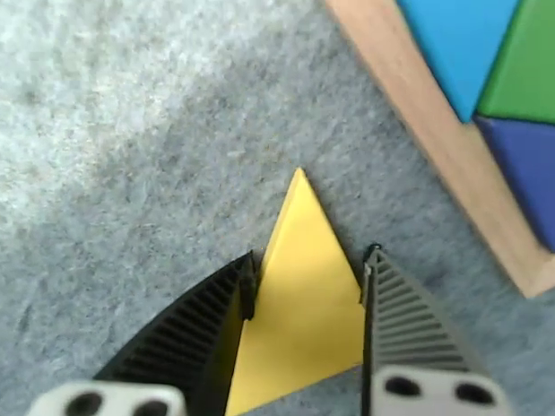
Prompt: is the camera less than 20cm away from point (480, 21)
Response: yes

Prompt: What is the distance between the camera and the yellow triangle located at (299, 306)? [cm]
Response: approximately 12.2cm

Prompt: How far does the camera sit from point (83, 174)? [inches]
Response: approximately 4.2in

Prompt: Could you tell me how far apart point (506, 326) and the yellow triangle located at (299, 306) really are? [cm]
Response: approximately 7.2cm

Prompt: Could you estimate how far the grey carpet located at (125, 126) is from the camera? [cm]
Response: approximately 10.1cm

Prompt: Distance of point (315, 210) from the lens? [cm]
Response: approximately 10.9cm

